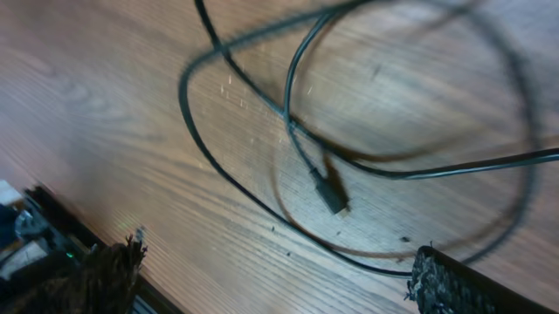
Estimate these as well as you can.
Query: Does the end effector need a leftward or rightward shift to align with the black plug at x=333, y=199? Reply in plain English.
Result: To center on the black plug at x=333, y=199, the arm must translate right.
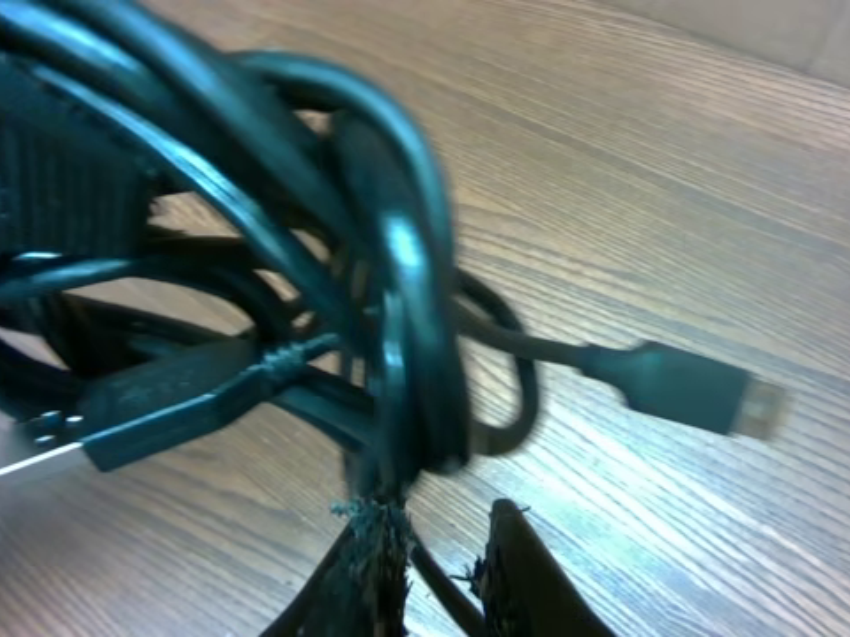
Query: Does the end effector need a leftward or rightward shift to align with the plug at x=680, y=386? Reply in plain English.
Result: To center on the plug at x=680, y=386, the arm must translate right.
